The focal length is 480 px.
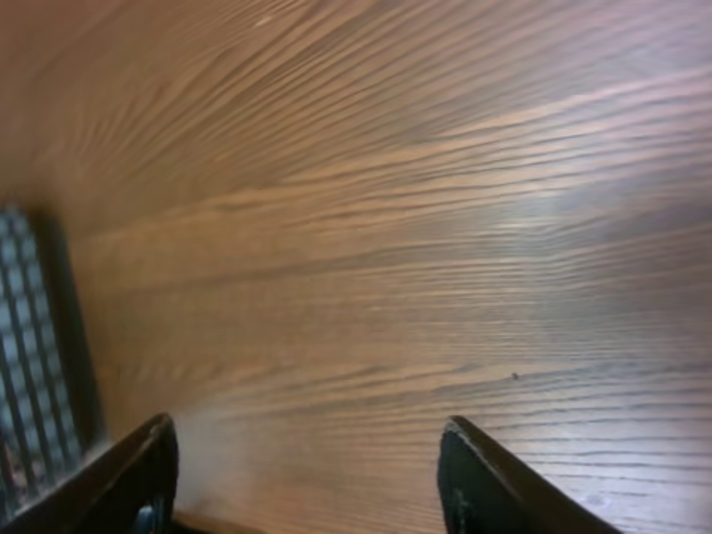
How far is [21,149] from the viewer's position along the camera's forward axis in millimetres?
585

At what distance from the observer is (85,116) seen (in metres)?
0.508

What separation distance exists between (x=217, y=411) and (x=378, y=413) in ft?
0.634

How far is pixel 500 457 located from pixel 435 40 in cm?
30.5

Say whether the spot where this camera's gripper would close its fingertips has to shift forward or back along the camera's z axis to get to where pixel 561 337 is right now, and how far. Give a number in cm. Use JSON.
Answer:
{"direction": "forward", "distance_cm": 22.9}

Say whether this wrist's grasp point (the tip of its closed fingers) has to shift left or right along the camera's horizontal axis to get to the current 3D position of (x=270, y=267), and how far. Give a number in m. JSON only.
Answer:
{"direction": "left", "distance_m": 0.066}

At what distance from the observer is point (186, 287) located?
1.582ft

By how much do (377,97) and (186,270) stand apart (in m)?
0.261

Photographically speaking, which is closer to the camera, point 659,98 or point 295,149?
point 659,98

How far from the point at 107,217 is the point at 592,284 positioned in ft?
1.585

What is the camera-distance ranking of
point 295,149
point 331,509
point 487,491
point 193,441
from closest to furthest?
point 487,491
point 295,149
point 331,509
point 193,441

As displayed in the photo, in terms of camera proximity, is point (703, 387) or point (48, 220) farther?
point (48, 220)

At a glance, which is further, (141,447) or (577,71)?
(577,71)

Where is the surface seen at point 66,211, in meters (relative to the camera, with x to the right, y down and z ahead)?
(-0.359, -0.069, 0.560)

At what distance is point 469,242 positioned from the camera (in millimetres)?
339

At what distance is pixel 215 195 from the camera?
1.440 feet

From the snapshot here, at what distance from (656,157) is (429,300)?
16.1 cm

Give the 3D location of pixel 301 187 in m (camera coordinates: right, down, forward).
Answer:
(-0.045, -0.065, 0.393)

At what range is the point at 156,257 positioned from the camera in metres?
0.495

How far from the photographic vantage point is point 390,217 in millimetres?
362

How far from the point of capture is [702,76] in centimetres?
26.6

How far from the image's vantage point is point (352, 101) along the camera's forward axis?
14.07 inches

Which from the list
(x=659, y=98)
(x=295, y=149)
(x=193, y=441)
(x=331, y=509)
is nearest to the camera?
(x=659, y=98)

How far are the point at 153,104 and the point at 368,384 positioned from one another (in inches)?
13.23

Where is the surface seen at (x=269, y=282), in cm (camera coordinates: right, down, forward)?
(-7.9, 1.4, 42.9)

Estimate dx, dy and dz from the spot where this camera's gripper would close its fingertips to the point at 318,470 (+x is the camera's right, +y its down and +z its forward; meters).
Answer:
(-0.026, 0.155, 0.351)

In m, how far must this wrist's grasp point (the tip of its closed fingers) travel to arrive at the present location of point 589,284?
0.264
